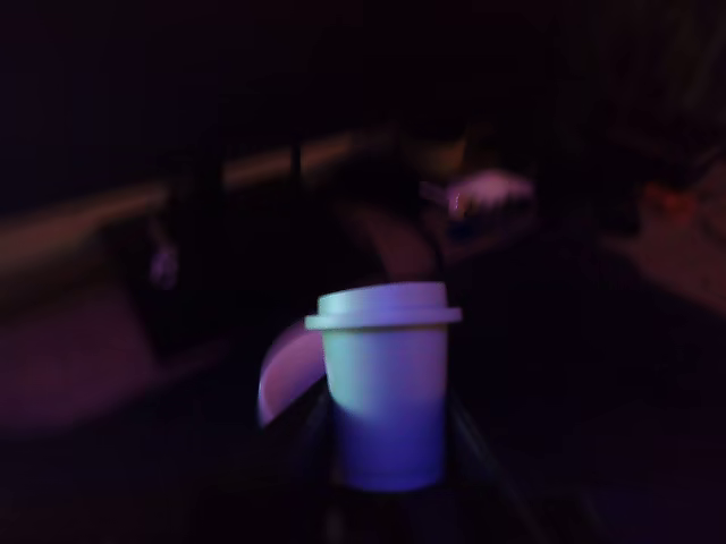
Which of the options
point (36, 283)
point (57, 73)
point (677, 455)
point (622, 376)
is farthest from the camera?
point (36, 283)

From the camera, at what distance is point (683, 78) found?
1.631ft

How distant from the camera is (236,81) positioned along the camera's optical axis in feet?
1.010

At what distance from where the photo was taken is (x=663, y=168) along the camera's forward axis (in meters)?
0.508

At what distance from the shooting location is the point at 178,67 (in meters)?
0.286

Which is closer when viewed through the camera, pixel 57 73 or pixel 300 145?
pixel 57 73

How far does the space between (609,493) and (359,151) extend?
38.9 cm

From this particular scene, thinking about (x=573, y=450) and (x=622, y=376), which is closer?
(x=573, y=450)

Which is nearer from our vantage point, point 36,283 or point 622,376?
point 622,376

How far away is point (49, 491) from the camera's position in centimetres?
25.8

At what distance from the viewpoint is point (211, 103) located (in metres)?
0.307

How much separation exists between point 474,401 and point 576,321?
4.33 inches

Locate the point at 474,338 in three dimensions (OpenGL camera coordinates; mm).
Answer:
(76, -43, -357)

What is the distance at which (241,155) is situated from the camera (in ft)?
1.104

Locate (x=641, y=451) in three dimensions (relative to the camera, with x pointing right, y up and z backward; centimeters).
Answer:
(15.9, -10.1, -29.7)

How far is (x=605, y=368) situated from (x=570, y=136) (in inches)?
11.16

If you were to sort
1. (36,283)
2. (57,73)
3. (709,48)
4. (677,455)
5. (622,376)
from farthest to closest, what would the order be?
1. (709,48)
2. (36,283)
3. (622,376)
4. (677,455)
5. (57,73)

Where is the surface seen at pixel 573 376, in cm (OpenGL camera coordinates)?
(13.5, -6.6, -33.5)

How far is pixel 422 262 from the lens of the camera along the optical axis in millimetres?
424

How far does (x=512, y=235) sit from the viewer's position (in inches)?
17.75

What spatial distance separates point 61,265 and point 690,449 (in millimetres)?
456

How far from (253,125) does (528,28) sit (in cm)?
23.6

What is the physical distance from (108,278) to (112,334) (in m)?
0.061
